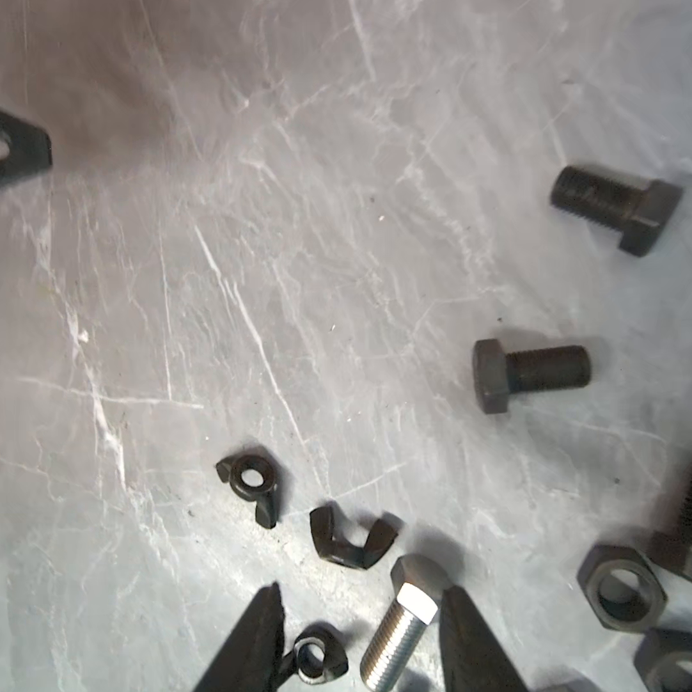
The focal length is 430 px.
In the horizontal range covered by the black screw at pixel (636, 210) and the silver bolt at pixel (419, 578), is the black screw at pixel (636, 210) at the right or left end? right
If the two objects switched spots, which would shift right in the camera's view, the black screw at pixel (636, 210) or the silver bolt at pixel (419, 578)? the silver bolt
